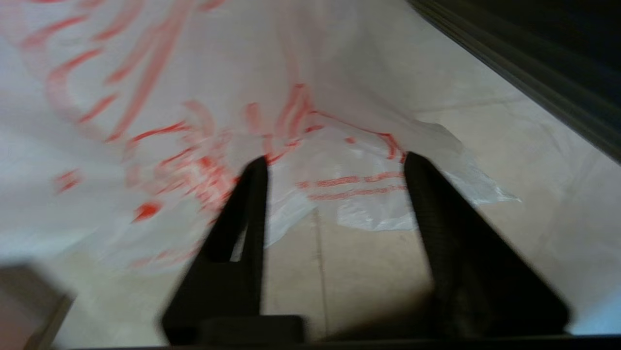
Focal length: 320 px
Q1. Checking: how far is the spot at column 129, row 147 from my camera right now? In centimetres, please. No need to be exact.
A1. It's 26 cm away.

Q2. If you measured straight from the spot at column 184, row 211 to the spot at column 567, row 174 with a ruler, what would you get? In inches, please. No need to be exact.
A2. That's roughly 18 in.

